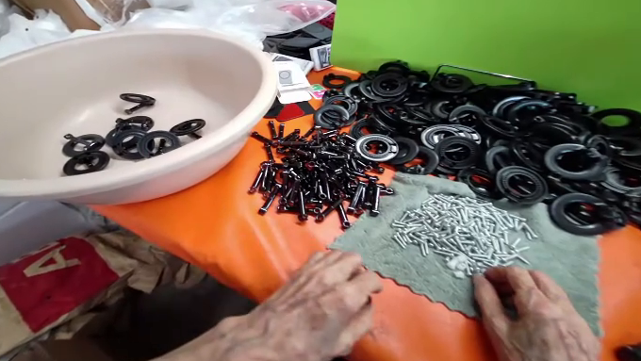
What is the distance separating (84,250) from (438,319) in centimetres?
67.2

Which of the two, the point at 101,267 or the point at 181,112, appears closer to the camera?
the point at 181,112

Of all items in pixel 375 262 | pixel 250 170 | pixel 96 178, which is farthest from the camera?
pixel 250 170

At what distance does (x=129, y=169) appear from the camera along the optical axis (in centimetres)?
24.1

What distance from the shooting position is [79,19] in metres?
0.469

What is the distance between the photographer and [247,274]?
0.336 metres

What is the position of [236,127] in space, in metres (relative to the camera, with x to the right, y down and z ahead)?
(-0.084, -0.069, 0.281)

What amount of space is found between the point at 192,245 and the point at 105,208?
0.479 feet

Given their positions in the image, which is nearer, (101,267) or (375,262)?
(375,262)

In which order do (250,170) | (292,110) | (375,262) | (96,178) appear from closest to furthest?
(96,178) → (375,262) → (250,170) → (292,110)

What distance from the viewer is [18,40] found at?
447 millimetres

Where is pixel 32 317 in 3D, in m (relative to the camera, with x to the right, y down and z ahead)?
(-0.501, 0.311, 0.542)

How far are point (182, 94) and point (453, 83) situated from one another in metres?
0.480

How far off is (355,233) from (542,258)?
198mm

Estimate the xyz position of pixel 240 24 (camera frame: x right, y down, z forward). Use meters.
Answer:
(-0.140, -0.367, 0.447)

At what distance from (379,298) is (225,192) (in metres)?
0.222

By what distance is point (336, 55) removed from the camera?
1.813 feet

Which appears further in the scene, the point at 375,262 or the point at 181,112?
the point at 181,112

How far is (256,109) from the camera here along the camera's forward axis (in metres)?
0.297

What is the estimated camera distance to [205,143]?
0.263 meters

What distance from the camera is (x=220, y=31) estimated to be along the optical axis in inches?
17.43

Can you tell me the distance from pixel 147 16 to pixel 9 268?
686mm

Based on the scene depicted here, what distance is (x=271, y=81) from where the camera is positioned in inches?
13.02
